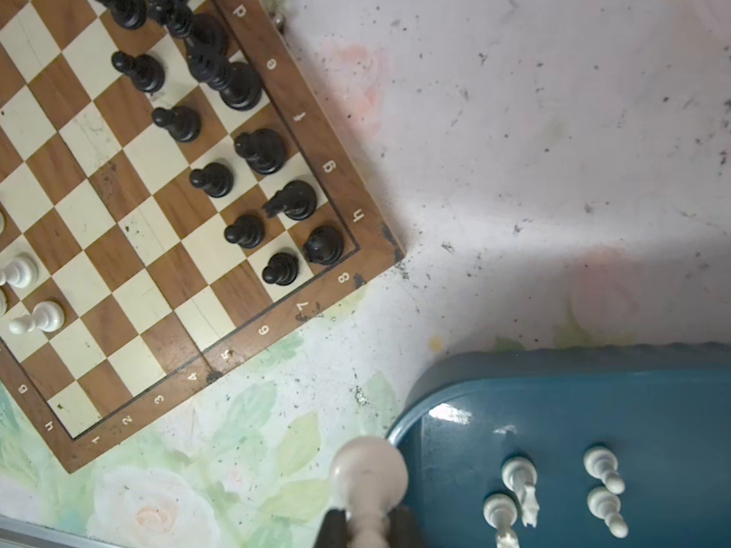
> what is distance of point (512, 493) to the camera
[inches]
around 9.1 in
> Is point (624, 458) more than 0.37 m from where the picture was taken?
no
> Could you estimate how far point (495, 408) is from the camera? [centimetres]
around 22.2 cm
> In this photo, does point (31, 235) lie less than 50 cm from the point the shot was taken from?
yes
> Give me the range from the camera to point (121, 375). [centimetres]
around 23.6 cm
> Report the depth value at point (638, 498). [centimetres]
around 22.1 cm
